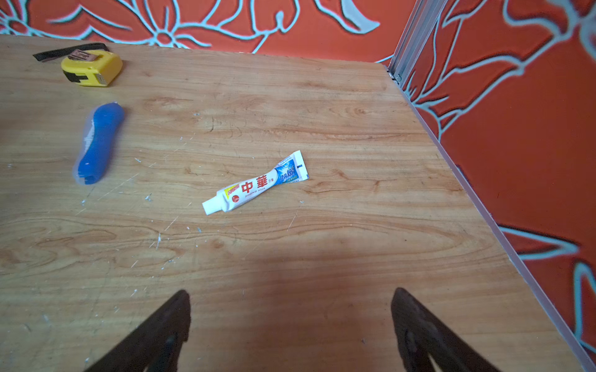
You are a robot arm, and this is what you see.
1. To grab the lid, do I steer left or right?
My answer: left.
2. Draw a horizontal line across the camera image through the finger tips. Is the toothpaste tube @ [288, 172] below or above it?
In the camera image, the toothpaste tube @ [288, 172] is above the finger tips.
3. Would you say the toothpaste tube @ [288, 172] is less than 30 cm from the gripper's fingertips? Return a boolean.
True
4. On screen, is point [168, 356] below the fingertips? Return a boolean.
True.
